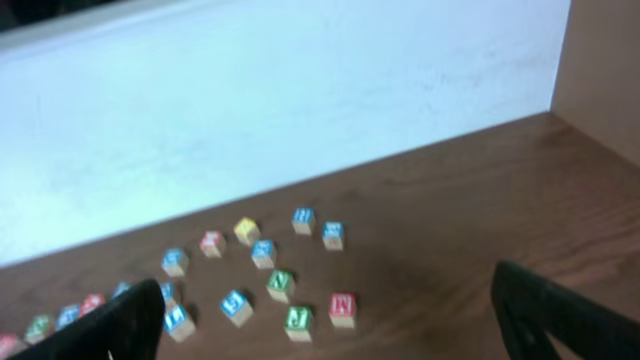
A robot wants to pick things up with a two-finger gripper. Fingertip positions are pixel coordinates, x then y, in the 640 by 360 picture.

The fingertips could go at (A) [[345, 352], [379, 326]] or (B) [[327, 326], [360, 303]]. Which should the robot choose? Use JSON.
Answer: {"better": "B", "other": "misses"}

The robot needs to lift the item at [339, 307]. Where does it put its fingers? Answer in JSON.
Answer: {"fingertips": [[325, 313], [364, 314]]}

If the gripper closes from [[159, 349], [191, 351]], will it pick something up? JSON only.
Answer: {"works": false, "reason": "misses"}

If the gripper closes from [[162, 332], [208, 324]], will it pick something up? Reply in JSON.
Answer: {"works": true}

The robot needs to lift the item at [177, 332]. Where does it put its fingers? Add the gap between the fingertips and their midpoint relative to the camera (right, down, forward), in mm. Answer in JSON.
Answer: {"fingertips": [[167, 334], [201, 314]], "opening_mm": 51, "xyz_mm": [-192, 212, 468]}

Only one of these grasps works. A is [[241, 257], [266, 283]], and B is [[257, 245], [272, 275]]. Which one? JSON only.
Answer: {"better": "B", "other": "slips"}

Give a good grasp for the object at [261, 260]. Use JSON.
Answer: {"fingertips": [[242, 266], [287, 244]]}

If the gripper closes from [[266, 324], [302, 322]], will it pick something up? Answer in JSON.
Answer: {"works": false, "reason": "finger_hits_object"}

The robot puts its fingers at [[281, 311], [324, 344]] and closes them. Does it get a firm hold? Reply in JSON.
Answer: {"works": true}

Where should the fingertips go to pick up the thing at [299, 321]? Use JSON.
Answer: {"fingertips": [[283, 326], [320, 326]]}

